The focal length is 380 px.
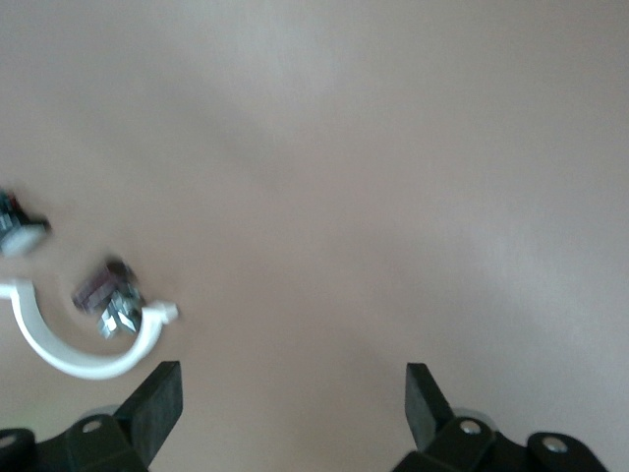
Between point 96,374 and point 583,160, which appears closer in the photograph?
point 583,160

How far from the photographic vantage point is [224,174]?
379 mm

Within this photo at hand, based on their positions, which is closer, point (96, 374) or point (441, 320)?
point (441, 320)

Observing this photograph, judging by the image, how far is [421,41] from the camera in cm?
33.5

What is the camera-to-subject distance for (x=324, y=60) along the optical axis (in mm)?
347

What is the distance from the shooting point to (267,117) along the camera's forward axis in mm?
363

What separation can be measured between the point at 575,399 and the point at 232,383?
36.4cm

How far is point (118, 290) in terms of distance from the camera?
1.316 ft

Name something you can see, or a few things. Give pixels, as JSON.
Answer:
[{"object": "white clamp ring", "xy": [67, 358]}]

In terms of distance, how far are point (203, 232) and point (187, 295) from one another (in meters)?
0.07

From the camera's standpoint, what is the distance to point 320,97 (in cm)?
35.4

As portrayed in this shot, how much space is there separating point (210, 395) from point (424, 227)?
0.991ft

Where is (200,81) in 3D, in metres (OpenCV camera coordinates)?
(-0.112, -0.152, 0.363)

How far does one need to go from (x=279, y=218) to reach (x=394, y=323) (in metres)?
0.16

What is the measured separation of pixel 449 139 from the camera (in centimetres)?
35.0

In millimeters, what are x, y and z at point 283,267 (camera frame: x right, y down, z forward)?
(-35, 29, 393)

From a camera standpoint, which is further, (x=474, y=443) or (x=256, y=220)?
(x=256, y=220)

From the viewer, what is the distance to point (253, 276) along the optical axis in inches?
15.67
